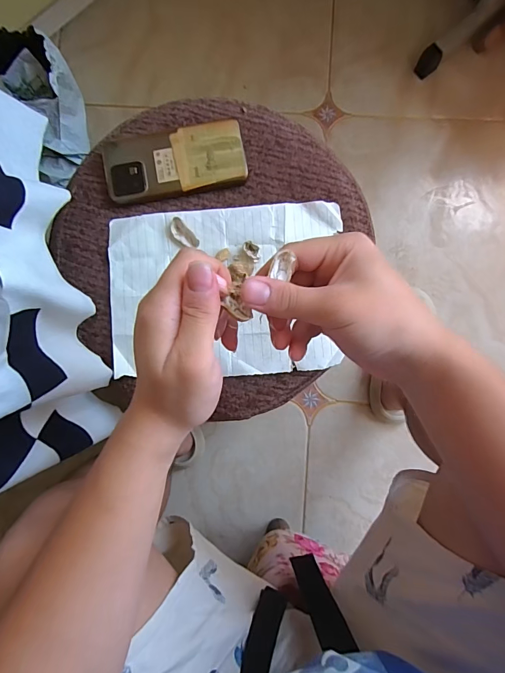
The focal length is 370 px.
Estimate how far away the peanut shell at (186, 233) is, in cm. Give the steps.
Opposite edges: (172, 219), (198, 247)
Real size across the view ≈ 4.2 cm
Size in pixels = √((198 - 172)² + (247 - 219)²) = 38 px
Distance = focal length × real size / size in pixels = 370 × 4.2 / 38 = 40.9 cm
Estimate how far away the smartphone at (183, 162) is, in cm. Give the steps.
Opposite edges: (104, 175), (244, 150)
Real size across the view ≈ 15.5 cm
Size in pixels = √((244 - 104)² + (175 - 150)²) = 142 px
Distance = focal length × real size / size in pixels = 370 × 15.5 / 142 = 40.4 cm
